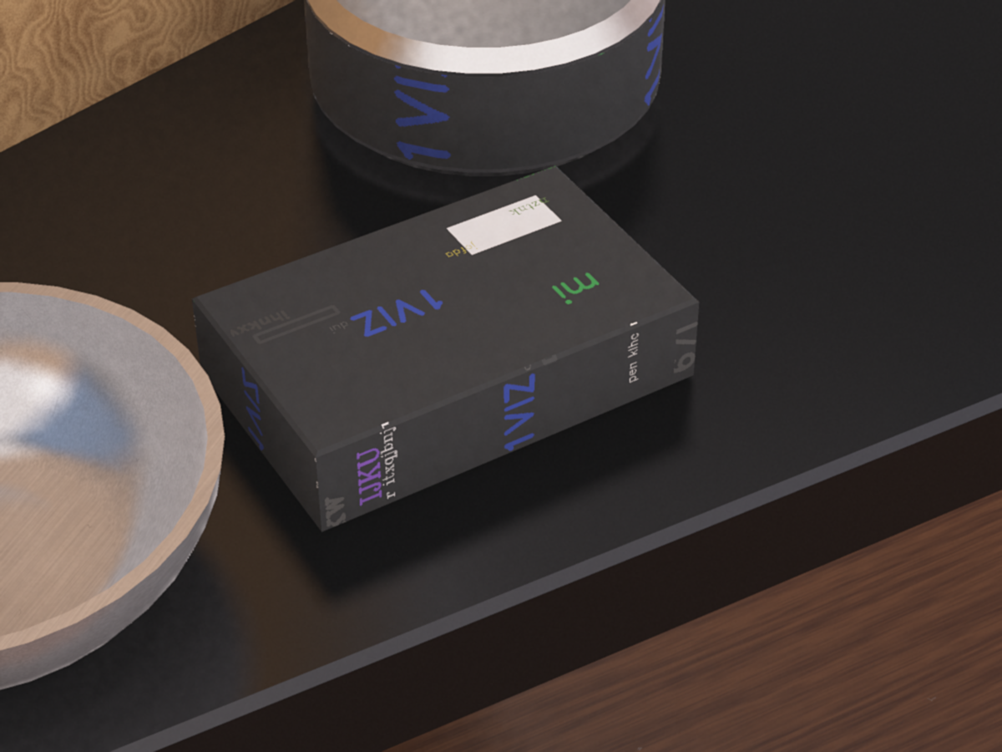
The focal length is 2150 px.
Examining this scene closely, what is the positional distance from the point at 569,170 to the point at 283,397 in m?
0.118

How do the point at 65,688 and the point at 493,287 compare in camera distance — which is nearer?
the point at 65,688

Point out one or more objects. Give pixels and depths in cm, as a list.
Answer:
- box [442, 342]: 42.1 cm

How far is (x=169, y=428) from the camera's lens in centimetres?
40.8

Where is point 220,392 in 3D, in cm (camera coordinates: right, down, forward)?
(-5.7, 0.3, 43.8)

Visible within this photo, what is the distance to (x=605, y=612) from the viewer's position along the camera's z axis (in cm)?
41.6

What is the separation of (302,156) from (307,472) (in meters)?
0.120

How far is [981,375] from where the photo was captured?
0.445 m

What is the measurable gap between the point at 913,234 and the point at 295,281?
5.58 inches

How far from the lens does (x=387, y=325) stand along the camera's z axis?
1.393ft

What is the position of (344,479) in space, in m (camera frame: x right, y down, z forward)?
(-0.029, 0.019, 0.405)

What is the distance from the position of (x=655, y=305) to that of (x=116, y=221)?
131 mm

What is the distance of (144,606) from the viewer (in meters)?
0.369

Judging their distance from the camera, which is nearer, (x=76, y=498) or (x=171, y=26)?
(x=76, y=498)

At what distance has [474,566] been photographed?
40.5 cm

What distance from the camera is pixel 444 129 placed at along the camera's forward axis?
0.484m

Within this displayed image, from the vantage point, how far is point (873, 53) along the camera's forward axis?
1.753ft
